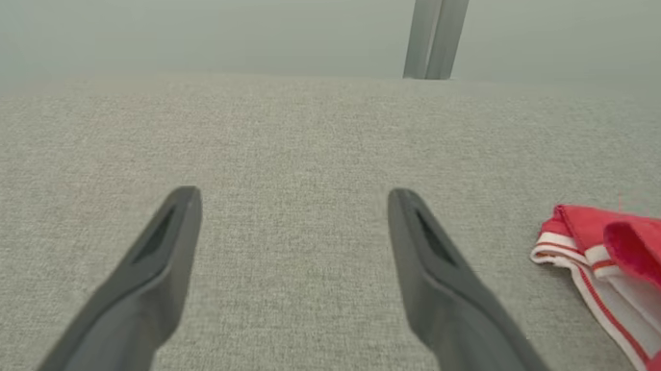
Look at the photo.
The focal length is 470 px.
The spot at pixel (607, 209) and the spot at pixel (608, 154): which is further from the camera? spot at pixel (608, 154)
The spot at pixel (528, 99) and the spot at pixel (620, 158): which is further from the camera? spot at pixel (528, 99)
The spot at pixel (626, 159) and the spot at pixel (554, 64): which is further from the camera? spot at pixel (554, 64)
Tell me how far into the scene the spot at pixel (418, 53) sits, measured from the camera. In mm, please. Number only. 745
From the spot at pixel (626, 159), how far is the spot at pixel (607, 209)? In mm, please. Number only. 70
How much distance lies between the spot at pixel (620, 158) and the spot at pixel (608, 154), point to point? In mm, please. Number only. 7
